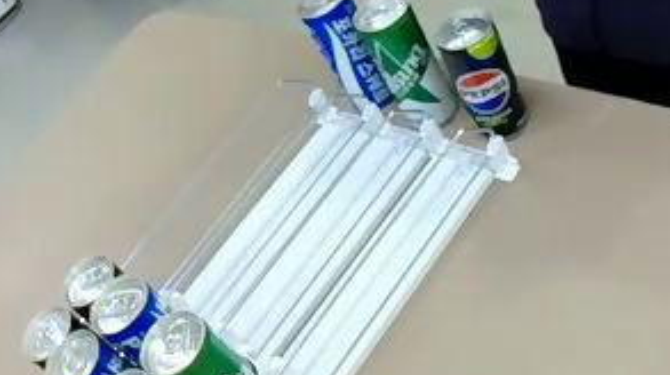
The real-world width of the Pepsi can near (467, 40) is close to 48 millimetres.
The Pepsi can near (467, 40) sits 661 millimetres from the camera.
